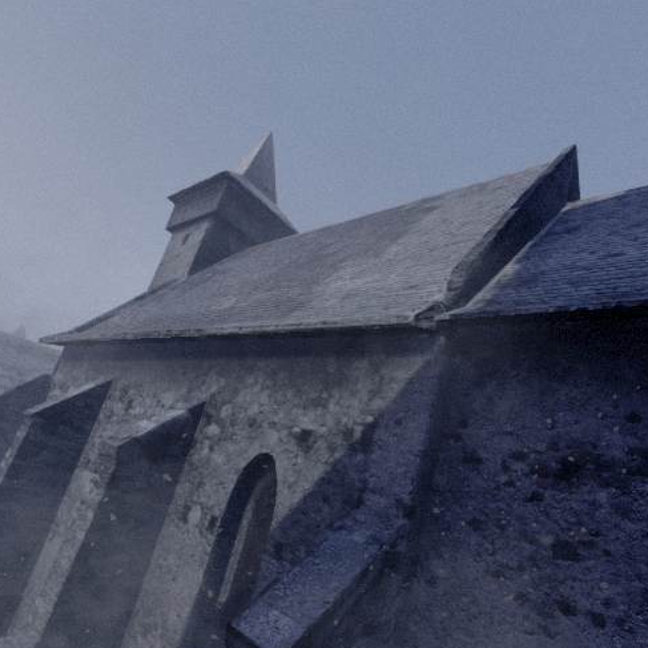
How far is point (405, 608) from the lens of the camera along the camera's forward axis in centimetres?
400

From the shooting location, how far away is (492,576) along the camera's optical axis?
3668mm

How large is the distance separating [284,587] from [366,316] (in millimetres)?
3062

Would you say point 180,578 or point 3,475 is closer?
point 180,578

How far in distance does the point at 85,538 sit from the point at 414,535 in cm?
471

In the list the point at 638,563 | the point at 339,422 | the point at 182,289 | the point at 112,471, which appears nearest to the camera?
the point at 638,563

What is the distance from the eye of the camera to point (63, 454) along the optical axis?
31.7 ft

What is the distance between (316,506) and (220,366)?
3.50 m

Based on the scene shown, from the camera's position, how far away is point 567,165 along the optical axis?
9.18 meters

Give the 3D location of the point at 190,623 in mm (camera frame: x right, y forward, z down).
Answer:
(-1761, 5487, 3991)

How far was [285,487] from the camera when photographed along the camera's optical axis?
5.37 meters

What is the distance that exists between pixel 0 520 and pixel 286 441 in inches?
282

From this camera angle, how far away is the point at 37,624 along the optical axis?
571cm

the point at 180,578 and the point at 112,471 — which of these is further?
the point at 112,471

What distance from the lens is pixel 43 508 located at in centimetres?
931

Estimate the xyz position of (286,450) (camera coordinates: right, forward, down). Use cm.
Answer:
(-49, 565, 171)

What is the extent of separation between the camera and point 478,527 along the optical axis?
3941 mm

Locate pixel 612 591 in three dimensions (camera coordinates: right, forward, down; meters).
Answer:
(2.30, 3.06, 2.13)

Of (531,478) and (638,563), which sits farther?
(531,478)

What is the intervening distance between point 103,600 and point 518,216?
8.51 m

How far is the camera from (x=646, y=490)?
3.21 meters

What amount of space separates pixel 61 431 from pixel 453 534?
29.7 ft

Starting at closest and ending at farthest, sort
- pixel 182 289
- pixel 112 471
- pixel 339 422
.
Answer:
pixel 339 422 < pixel 112 471 < pixel 182 289
